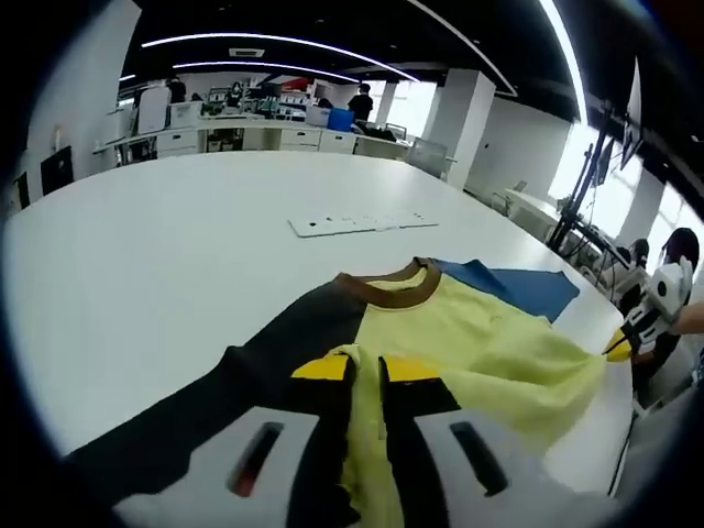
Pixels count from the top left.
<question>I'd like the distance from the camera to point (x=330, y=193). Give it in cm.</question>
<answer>Its depth is about 46.3 cm.</answer>
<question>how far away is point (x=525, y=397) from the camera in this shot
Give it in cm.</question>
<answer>I'd estimate 12.2 cm.</answer>
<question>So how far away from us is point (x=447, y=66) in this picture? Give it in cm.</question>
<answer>Close to 334.3 cm.</answer>
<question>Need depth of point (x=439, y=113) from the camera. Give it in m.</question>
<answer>I'd say 3.708 m.</answer>
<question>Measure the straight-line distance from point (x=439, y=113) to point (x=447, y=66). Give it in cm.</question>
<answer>Close to 125.5 cm.</answer>
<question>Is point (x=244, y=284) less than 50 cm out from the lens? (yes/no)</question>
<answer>yes</answer>
